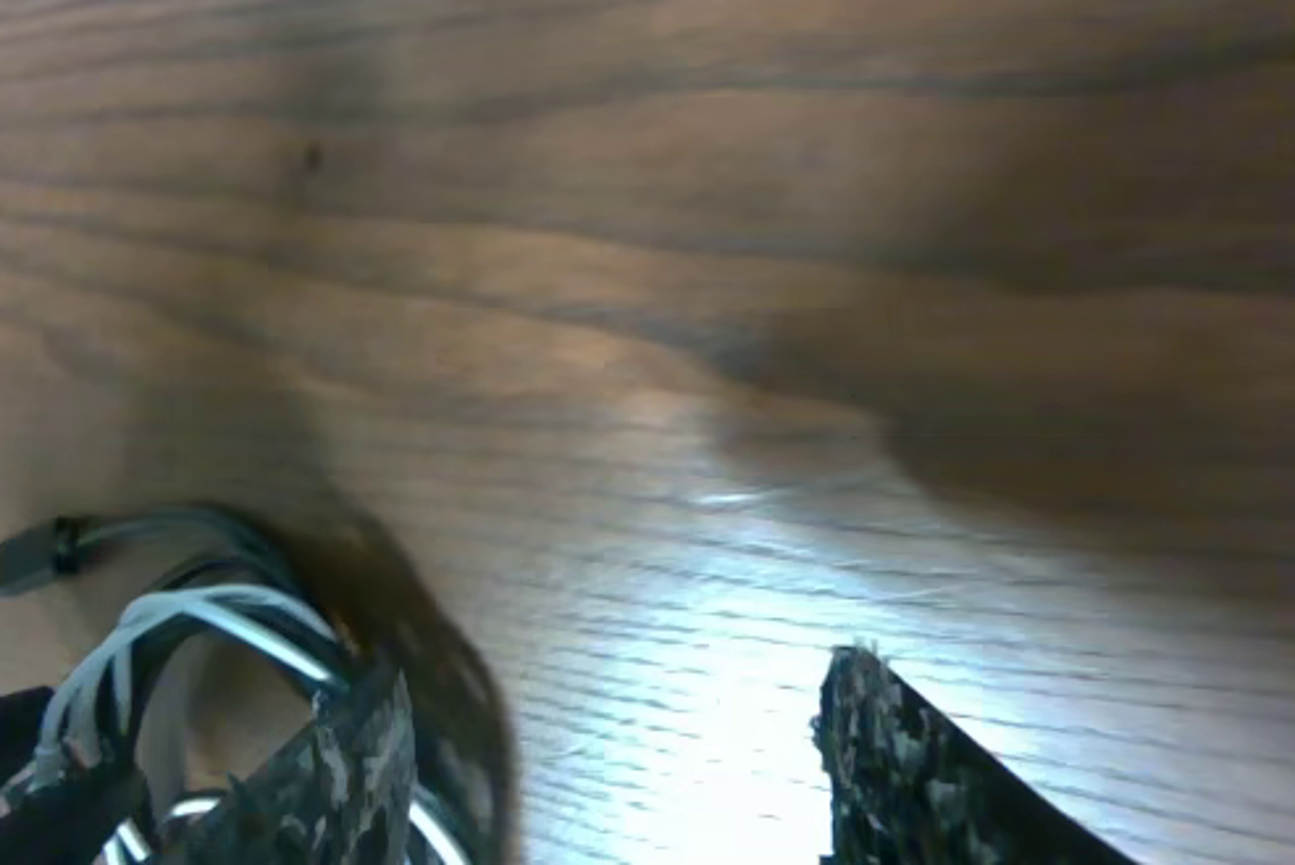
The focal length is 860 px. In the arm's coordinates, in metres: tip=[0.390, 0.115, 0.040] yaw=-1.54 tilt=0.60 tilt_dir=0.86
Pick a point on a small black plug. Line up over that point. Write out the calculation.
Small black plug: at (40, 550)
Spot straight below the gripper: (732, 645)
Gap right in the picture ≈ -0.182 m
Gap up in the picture ≈ 0.001 m
Picture right, in the arm's axes = (cos(yaw), sin(yaw)) = (cos(-1.54), sin(-1.54)) = (0.031, -1.000)
Picture up, in the arm's axes = (-sin(yaw), cos(yaw)) = (1.000, 0.031)
Move = gap right · picture right + gap up · picture up = -0.182 · (0.031, -1.000) + 0.001 · (1.000, 0.031) = (-0.005, 0.182) m
Target = tip + move = (0.390, 0.115) + (-0.005, 0.182) = (0.385, 0.297) m
Distance to move = √((-0.005)² + 0.182²) = 0.182 m
Lined up to begin with (within 0.02 m)? 0.182 ≥ 0.02, so no
